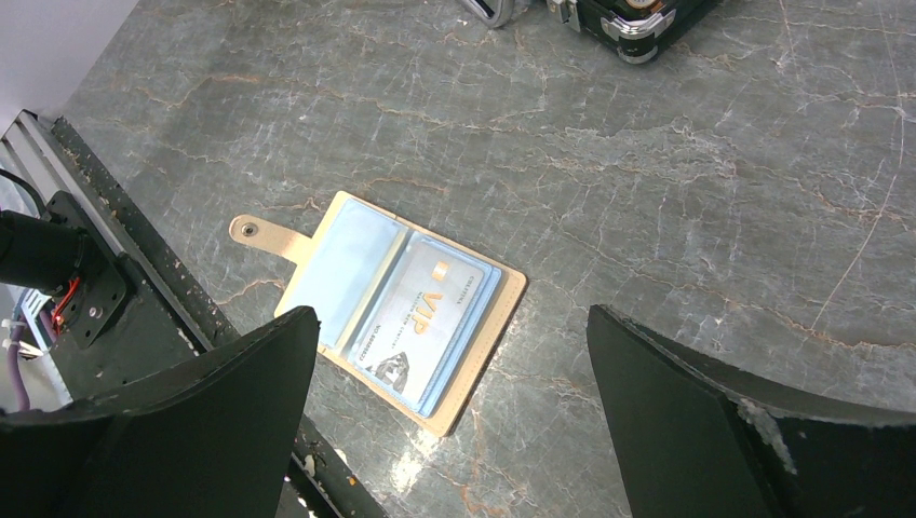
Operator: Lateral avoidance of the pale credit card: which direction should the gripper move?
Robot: Right.
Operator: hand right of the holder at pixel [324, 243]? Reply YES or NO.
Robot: YES.
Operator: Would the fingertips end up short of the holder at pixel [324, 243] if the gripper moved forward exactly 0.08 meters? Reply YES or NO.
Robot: YES.
